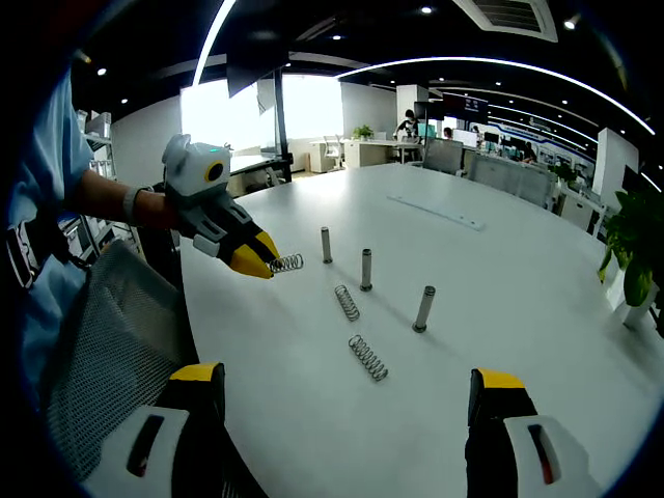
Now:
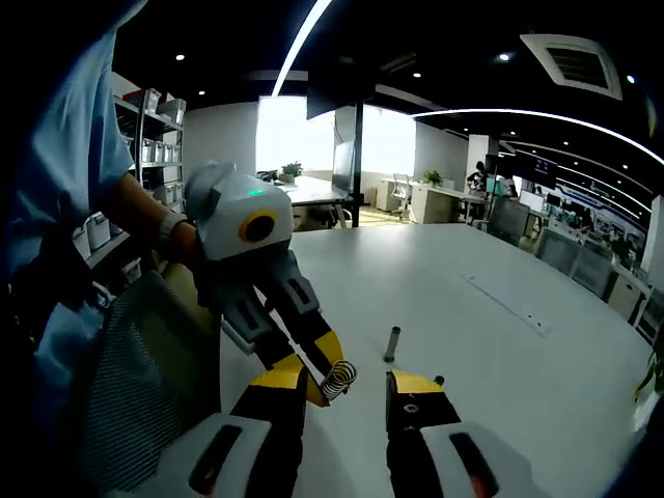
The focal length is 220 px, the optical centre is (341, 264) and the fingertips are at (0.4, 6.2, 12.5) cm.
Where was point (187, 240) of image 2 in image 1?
[149, 201]
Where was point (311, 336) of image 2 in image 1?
[253, 234]
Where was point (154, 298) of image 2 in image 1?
[127, 259]
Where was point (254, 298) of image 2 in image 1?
[212, 219]
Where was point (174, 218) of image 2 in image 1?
[135, 188]
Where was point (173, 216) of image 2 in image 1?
[134, 188]
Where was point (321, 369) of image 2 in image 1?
[264, 256]
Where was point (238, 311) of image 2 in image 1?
[205, 226]
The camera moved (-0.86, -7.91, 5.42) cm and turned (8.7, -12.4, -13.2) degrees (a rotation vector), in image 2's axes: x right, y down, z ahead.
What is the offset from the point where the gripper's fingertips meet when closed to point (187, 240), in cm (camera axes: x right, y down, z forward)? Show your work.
In image 1: (149, 201)
Lens distortion: too large to triangulate
Estimated depth ≈ 17.8 cm
Right of the camera ≈ -15.3 cm
Down from the camera ≈ -2.4 cm
Offset = (right, down, depth) - fingertips = (-15.3, -2.4, 17.8) - (0.4, 6.2, 12.5) = (-15.7, -8.6, 5.3) cm
Is that point where the fingertips would close? no
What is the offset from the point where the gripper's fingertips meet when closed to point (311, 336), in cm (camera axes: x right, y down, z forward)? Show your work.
In image 1: (253, 234)
Lens distortion: too large to triangulate
Estimated depth ≈ 15.8 cm
Right of the camera ≈ -2.3 cm
Down from the camera ≈ 5.4 cm
Offset = (right, down, depth) - fingertips = (-2.3, 5.4, 15.8) - (0.4, 6.2, 12.5) = (-2.7, -0.8, 3.3) cm
Is that point where the fingertips would close? no
